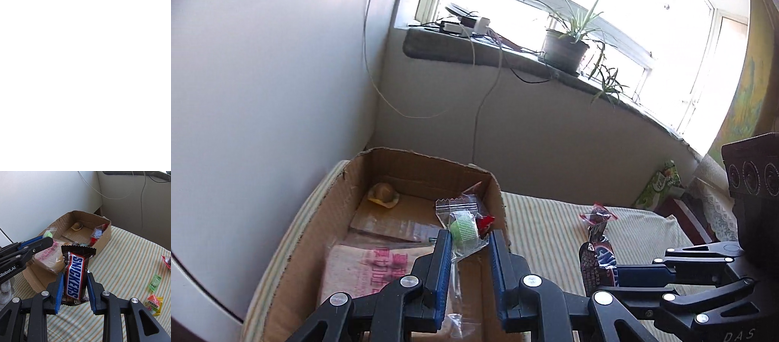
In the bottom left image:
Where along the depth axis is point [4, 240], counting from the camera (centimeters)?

Roughly 23.8 centimeters from the viewpoint.

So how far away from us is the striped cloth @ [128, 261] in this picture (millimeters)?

242 millimeters or so.

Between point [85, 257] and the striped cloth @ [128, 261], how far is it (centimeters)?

It comes to 17.2 centimeters.

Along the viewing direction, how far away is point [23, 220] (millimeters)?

I'd say 274 millimeters.

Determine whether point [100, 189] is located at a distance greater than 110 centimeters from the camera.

no

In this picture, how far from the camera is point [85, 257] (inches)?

It's roughly 4.5 inches from the lens.

